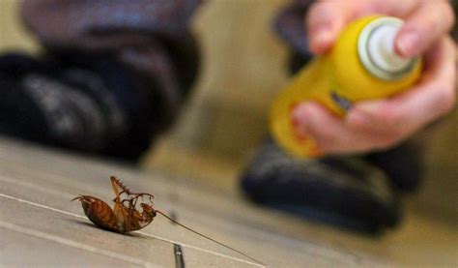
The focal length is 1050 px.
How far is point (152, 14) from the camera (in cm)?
125.2
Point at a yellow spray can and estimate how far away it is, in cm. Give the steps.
Pixel: (345, 77)
Edges: (271, 134), (401, 23)
Size in pixels = sqrt((401 - 271)**2 + (134 - 23)**2) = 171 px
Physical size ~ 15.1 cm
Depth = focal length * physical size / size in pixels = 1050 * 15.1 / 171 = 92.7 cm
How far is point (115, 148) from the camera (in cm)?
127.5
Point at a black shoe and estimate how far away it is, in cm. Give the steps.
Pixel: (323, 189)
Edges: (245, 171), (398, 206)
Size in pixels = sqrt((398 - 245)**2 + (206 - 171)**2) = 157 px
Physical size ~ 17.9 cm
Depth = focal length * physical size / size in pixels = 1050 * 17.9 / 157 = 119.7 cm
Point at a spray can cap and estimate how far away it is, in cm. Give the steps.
Pixel: (383, 49)
Edges: (372, 20), (394, 79)
Size in pixels = sqrt((394 - 372)**2 + (79 - 20)**2) = 63 px
Physical size ~ 5.3 cm
Depth = focal length * physical size / size in pixels = 1050 * 5.3 / 63 = 88.3 cm
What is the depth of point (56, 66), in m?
1.270
